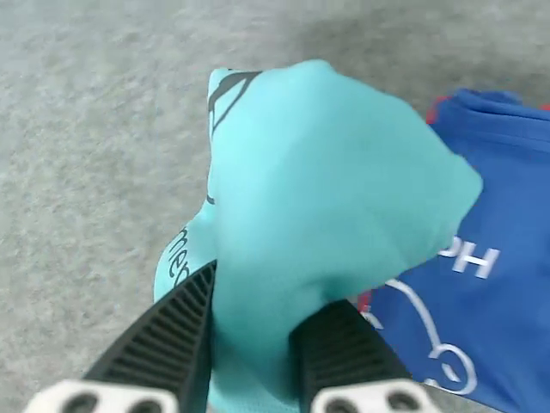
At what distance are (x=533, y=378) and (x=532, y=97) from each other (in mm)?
176

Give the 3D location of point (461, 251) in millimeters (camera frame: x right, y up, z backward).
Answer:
(102, -26, -212)

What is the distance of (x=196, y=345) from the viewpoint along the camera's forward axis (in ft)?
0.30

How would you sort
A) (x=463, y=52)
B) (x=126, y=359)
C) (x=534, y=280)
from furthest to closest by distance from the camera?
(x=463, y=52) → (x=534, y=280) → (x=126, y=359)

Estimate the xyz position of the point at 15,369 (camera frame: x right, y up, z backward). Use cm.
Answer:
(-20.4, -13.2, -31.0)

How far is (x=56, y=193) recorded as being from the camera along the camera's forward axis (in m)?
0.31

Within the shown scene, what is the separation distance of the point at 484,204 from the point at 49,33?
1.092ft

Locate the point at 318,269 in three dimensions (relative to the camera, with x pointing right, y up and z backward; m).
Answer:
(0.012, -0.016, -0.096)

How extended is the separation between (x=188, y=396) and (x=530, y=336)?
0.641 ft

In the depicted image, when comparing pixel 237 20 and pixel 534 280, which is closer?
pixel 534 280

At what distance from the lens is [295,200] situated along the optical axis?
0.10 meters

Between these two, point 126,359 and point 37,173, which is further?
point 37,173

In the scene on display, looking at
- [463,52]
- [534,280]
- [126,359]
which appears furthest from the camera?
[463,52]

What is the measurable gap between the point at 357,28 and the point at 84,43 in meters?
0.21

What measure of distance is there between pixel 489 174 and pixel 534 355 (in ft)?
0.32

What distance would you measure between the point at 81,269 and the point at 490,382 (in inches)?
11.16

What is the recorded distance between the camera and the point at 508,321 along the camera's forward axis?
0.20 metres

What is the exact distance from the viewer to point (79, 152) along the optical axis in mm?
303

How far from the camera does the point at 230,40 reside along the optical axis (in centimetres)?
28.8

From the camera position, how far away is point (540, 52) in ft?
0.85

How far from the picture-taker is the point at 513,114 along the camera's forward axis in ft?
0.70

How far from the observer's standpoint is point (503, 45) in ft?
0.86
